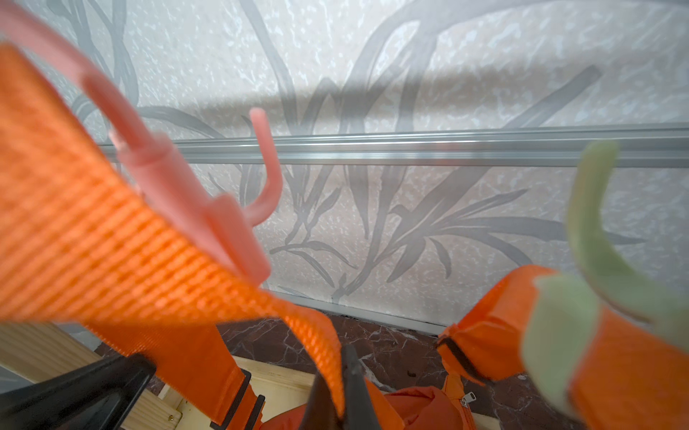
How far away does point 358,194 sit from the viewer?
0.407m

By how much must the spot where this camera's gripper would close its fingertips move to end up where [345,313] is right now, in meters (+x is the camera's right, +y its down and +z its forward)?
(0.021, 0.166, 0.487)

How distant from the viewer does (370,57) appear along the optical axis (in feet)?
0.938

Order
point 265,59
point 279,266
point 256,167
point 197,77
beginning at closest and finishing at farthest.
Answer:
point 265,59
point 197,77
point 256,167
point 279,266

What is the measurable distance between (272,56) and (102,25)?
0.928 feet

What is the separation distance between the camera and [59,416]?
102 mm

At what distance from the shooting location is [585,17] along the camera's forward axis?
0.713ft

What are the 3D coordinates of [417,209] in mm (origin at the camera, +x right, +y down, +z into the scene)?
(131, -10, 390)

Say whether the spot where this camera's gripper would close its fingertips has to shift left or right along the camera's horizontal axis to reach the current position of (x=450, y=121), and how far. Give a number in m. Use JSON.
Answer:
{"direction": "right", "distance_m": 0.140}

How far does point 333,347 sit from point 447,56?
0.301 meters

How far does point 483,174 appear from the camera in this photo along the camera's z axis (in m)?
0.326

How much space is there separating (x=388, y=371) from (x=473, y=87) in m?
0.461

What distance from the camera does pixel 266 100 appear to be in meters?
0.357

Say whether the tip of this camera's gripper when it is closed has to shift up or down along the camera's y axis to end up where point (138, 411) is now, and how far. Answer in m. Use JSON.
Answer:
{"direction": "down", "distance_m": 0.240}

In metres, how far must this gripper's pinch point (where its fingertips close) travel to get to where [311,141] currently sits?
0.295

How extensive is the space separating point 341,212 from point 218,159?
0.782ft

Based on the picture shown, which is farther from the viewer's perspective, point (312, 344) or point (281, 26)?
point (281, 26)

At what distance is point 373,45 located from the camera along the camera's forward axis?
0.910ft

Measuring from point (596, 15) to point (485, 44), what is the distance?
0.085 meters

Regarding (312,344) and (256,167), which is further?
(256,167)

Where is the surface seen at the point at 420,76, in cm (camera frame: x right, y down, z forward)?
(9.8, -15.2, 28.2)

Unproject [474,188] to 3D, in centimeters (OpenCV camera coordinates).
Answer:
(19.5, -3.7, 34.1)

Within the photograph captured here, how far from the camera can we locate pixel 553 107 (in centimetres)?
26.1

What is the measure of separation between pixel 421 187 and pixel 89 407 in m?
0.371

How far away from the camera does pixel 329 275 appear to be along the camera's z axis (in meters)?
0.559

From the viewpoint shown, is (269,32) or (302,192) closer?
(269,32)

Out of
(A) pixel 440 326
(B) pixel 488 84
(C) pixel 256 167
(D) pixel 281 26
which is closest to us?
(B) pixel 488 84
